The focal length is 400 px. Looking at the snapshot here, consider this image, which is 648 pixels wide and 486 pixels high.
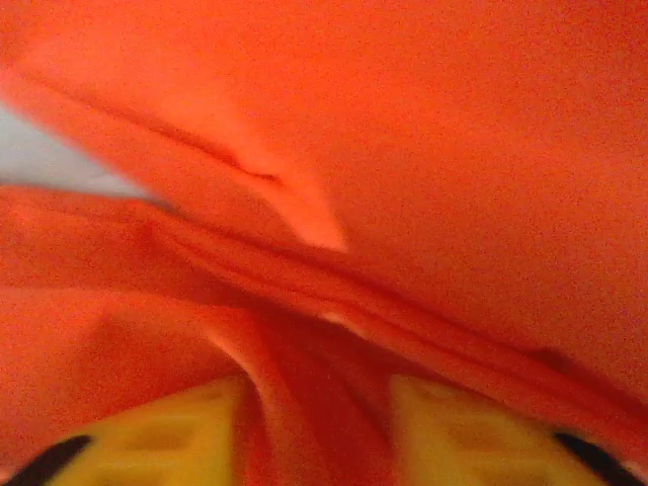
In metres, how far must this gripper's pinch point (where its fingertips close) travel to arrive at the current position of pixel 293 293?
0.025

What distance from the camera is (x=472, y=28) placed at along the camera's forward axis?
7.3 cm

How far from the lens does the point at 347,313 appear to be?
9.0 centimetres

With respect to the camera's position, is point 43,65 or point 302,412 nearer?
point 302,412

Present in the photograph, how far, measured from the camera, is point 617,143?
2.77 inches

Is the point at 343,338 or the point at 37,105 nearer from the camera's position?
the point at 343,338

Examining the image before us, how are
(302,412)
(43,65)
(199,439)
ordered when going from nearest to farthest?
(199,439)
(302,412)
(43,65)

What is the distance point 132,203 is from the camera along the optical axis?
11.3 cm

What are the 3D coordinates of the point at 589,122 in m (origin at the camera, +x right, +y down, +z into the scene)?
(0.049, -0.022, 0.071)

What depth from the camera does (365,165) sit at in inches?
3.40

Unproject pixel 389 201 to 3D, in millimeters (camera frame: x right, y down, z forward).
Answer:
(16, -9, 88)

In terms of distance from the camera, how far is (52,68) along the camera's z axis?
0.362 feet

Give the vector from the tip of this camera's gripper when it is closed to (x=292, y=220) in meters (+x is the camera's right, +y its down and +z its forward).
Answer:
(-0.007, -0.041, 0.002)

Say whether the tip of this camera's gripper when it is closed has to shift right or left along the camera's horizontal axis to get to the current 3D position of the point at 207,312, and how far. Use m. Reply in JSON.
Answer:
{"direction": "left", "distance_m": 0.028}

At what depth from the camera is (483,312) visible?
83mm

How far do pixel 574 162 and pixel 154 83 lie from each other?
97mm

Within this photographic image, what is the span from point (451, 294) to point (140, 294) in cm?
7.7

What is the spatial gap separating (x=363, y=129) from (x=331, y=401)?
0.062 metres

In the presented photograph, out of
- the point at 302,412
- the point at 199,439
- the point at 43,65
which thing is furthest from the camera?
the point at 43,65

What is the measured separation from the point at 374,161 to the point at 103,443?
7.1cm

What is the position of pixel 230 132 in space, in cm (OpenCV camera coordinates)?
(-2.2, -2.8, 9.7)

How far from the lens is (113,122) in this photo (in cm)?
10.7

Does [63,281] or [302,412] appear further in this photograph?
[63,281]

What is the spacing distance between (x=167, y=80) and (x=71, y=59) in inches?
1.24

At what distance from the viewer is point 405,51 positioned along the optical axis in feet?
0.257

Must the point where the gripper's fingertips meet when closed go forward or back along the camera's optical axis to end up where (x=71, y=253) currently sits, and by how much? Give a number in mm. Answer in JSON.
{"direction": "forward", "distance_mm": 21}

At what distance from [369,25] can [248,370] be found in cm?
7.7
